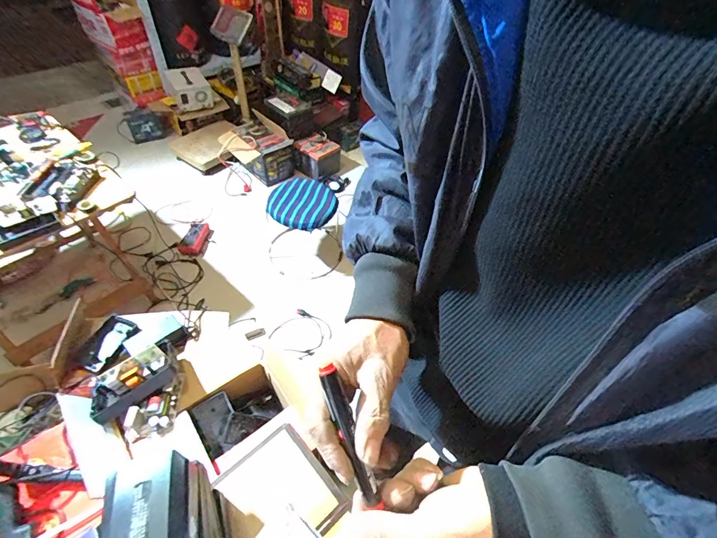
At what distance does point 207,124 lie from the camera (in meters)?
2.344

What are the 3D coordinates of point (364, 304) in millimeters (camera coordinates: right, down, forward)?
(6, 33, 341)

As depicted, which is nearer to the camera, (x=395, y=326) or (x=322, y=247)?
(x=395, y=326)

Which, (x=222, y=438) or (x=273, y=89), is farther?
(x=273, y=89)

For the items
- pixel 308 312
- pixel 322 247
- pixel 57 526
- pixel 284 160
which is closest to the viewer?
pixel 57 526

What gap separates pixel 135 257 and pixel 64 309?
1.026 ft

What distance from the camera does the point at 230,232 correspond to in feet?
5.943

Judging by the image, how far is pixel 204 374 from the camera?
3.904ft

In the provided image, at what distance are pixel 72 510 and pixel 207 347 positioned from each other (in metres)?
0.486

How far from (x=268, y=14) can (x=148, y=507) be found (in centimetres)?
265.4

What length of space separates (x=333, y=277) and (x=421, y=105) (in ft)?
4.762

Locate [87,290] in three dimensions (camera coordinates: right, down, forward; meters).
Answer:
(-1.078, 0.084, 1.462)

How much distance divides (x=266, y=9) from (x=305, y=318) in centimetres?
197.3

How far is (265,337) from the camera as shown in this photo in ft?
4.682

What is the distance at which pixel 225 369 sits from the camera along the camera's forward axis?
1273mm

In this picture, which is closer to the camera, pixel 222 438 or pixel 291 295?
pixel 222 438

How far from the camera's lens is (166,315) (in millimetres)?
1144

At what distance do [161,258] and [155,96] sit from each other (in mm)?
1132

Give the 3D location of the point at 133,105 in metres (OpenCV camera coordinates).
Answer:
(-1.277, -0.925, 2.083)

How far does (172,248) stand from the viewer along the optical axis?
65.44 inches

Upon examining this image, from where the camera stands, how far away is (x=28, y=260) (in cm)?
141.5

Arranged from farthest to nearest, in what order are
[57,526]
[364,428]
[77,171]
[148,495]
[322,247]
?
1. [322,247]
2. [77,171]
3. [57,526]
4. [148,495]
5. [364,428]

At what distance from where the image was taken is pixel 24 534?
2.459ft
